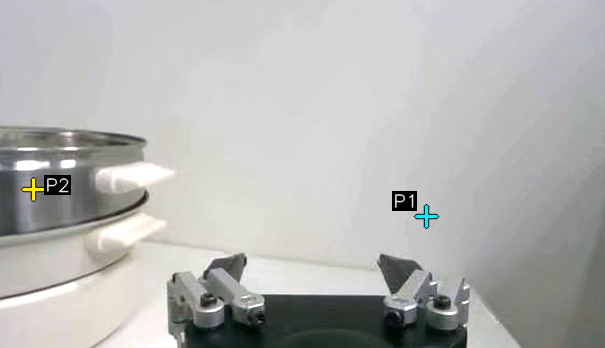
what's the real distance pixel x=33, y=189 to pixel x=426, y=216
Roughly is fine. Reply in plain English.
The 3D distance between pixel x=33, y=189 and pixel x=426, y=216 comes to 571 millimeters.
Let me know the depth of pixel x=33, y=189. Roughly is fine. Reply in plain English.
Pixel x=33, y=189 appears at a camera distance of 294 millimeters.
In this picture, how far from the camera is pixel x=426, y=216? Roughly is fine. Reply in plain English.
From the viewpoint of this photo, pixel x=426, y=216 is 641 millimeters away.
